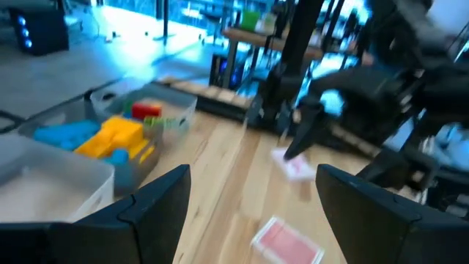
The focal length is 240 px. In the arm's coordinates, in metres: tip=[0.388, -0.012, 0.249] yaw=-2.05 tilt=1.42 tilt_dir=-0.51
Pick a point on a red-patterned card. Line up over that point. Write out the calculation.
Red-patterned card: at (283, 246)
Spot straight below the gripper: below the picture
Error right in the picture ≈ 0.109 m
Error up in the picture ≈ 0.150 m
Picture right, in the arm's axes = (cos(yaw), sin(yaw)) = (cos(-2.05), sin(-2.05)) = (-0.461, -0.887)
Picture up, in the arm's axes = (-sin(yaw), cos(yaw)) = (0.887, -0.461)
Move = error right * picture right + error up * picture up = 0.109 * (-0.461, -0.887) + 0.150 * (0.887, -0.461) = (0.083, -0.166) m
Target = tip + move = (0.388, -0.012) + (0.083, -0.166) = (0.471, -0.178) m
Distance to move = sqrt(0.083^2 + (-0.166)^2) = 0.186 m
Lined up before moving (within 0.02 m)? 0.186 >= 0.02, so no
